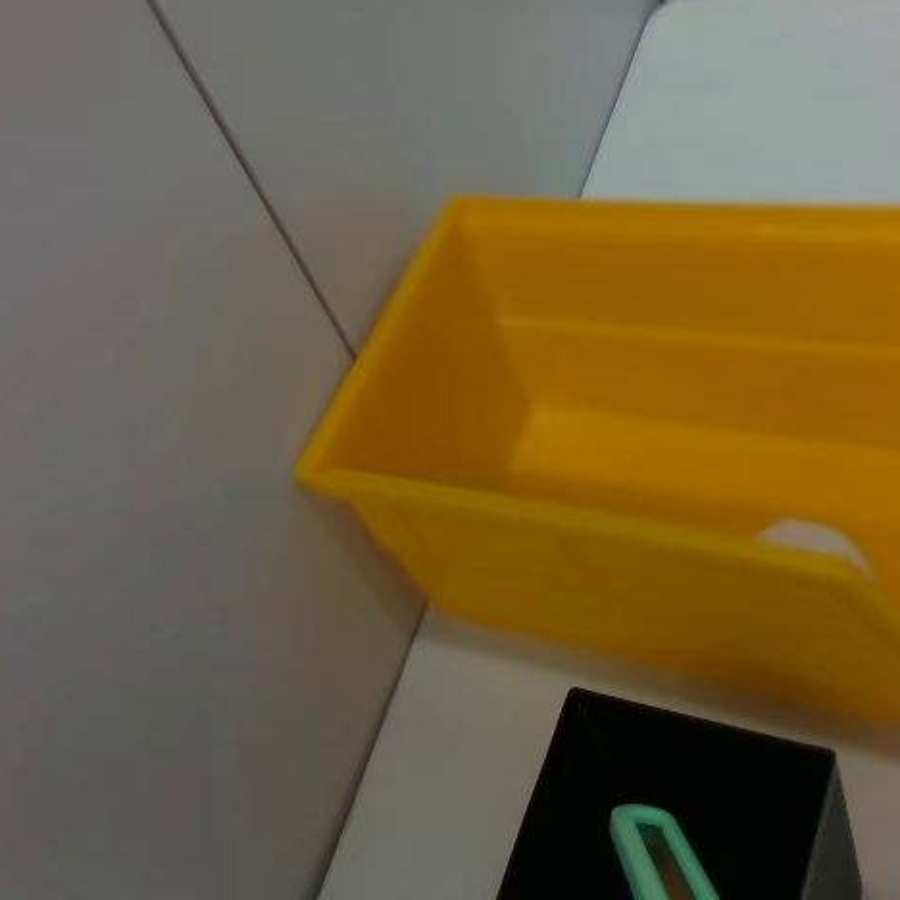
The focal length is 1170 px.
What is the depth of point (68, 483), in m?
0.31
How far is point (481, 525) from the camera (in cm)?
37.7
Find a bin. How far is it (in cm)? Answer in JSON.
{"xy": [583, 414], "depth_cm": 52.4}
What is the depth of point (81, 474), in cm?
31.2
